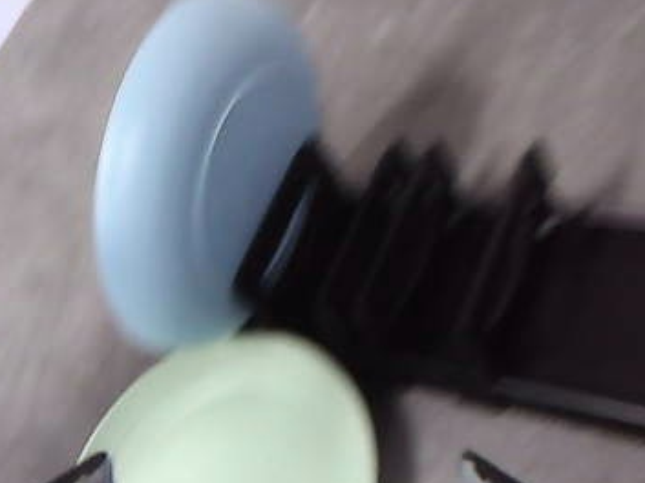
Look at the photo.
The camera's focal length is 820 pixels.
distance from camera to the green plate at pixel (242, 443), in inches? Use a full sentence. -> In this image, the depth of the green plate at pixel (242, 443) is roughly 19.0 in.
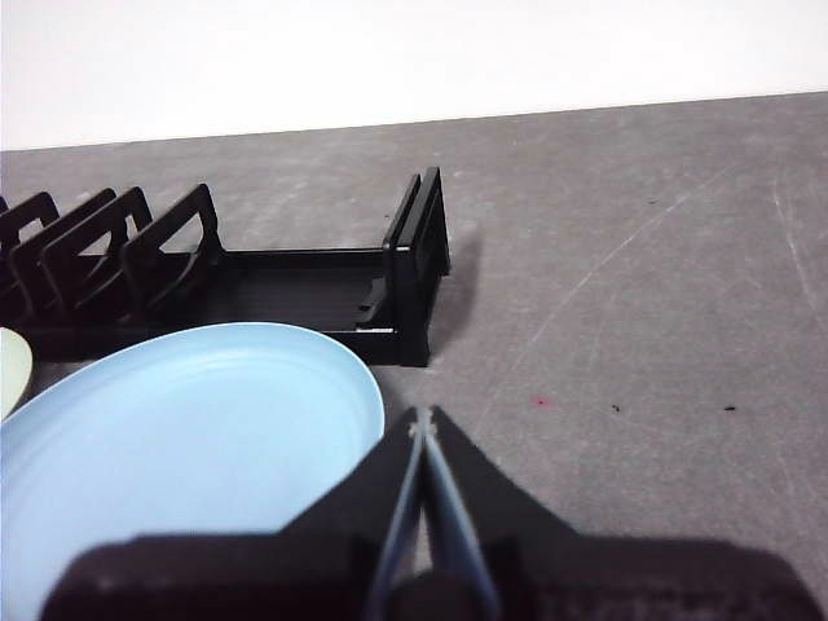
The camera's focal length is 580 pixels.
distance from camera to the rack at pixel (79, 304), in inches? Use a full sentence. -> In this image, the depth of the rack at pixel (79, 304) is roughly 15.4 in.
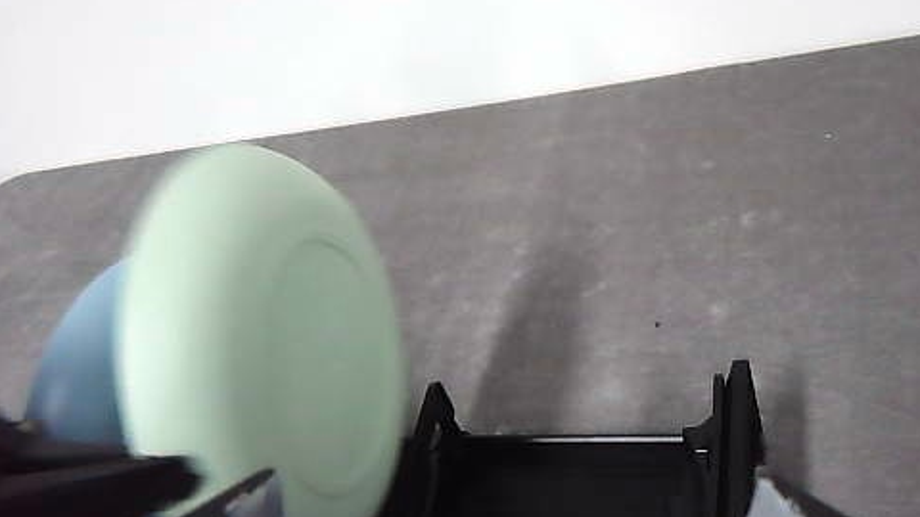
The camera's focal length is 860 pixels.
distance from camera to the green plate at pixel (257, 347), in inches? Use a full sentence. -> In this image, the depth of the green plate is roughly 13.3 in.
